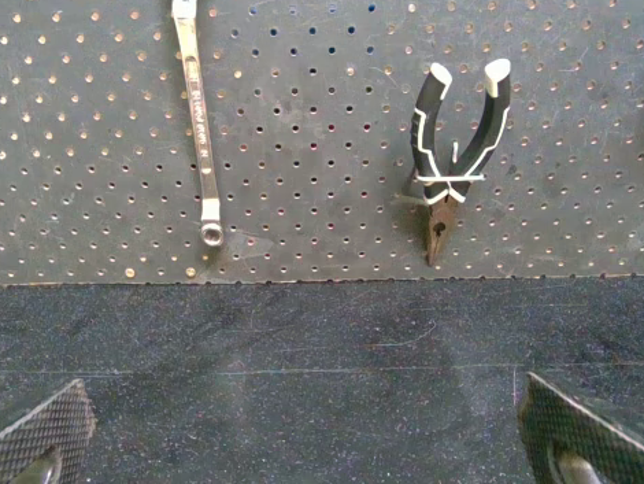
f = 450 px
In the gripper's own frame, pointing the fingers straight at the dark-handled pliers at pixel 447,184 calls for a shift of 9.1 cm to the right and 2.9 cm down.
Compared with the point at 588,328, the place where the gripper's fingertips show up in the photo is lower.
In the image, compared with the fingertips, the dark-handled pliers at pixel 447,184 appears higher.
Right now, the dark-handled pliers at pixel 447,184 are 24.5 cm from the gripper tips.
